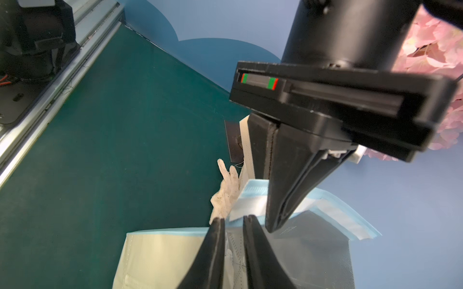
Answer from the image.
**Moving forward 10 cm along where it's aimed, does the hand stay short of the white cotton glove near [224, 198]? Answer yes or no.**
yes

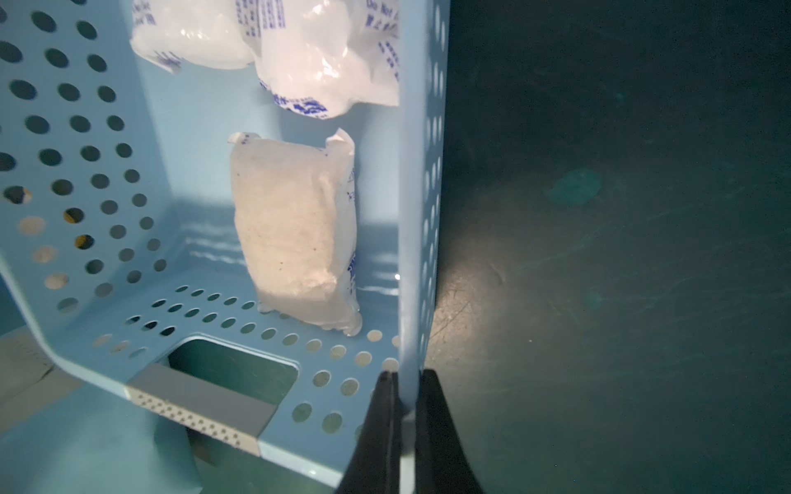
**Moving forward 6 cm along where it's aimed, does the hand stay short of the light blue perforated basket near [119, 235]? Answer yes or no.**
yes

